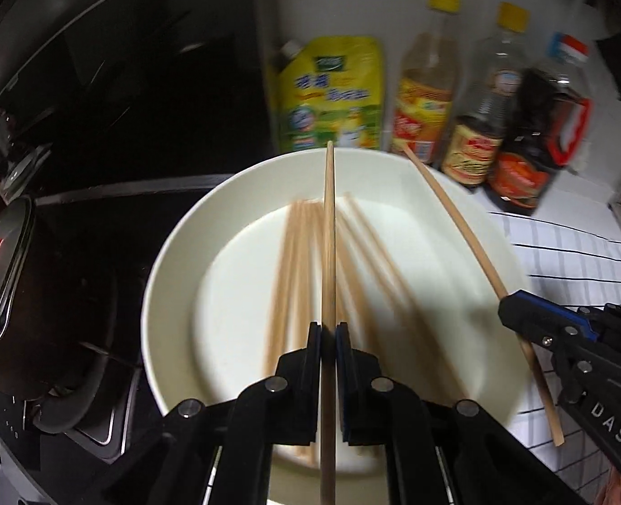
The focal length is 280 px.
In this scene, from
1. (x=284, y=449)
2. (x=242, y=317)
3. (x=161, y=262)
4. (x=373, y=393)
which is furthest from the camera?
(x=242, y=317)

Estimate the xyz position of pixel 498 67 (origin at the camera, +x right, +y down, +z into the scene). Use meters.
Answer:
(0.180, -0.186, 0.180)

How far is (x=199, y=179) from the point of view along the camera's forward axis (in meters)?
0.35

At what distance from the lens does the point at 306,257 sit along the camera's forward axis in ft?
0.81

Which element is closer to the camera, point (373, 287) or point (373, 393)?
point (373, 393)

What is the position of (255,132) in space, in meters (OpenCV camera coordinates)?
(-0.064, -0.137, 0.293)

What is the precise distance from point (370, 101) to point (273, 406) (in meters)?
0.33

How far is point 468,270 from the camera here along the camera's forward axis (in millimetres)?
233

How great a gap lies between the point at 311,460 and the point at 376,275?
0.529 feet

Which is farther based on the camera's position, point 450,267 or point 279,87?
point 279,87

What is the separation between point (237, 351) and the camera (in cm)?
20.6

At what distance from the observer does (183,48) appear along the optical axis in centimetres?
20.3

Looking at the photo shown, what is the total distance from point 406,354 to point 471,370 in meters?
0.06

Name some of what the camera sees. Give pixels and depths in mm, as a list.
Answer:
- plate (170,274): 202 mm

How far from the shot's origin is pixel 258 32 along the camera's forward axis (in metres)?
0.19

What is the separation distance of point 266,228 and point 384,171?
128 millimetres

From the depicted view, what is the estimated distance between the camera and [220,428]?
0.07 metres

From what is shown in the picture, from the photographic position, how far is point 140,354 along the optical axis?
225mm
